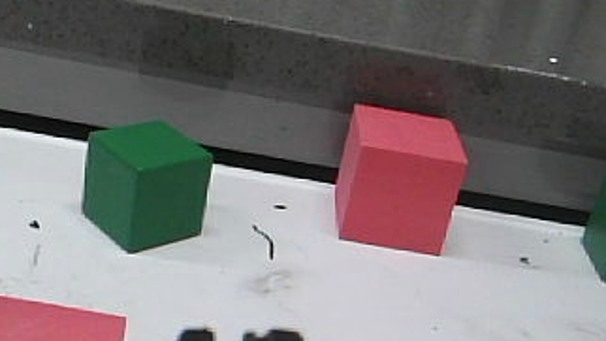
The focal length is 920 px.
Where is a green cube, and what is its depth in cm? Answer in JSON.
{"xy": [145, 170], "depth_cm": 45.5}
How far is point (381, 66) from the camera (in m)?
0.551
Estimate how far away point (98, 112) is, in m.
0.579
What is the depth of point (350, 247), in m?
0.519
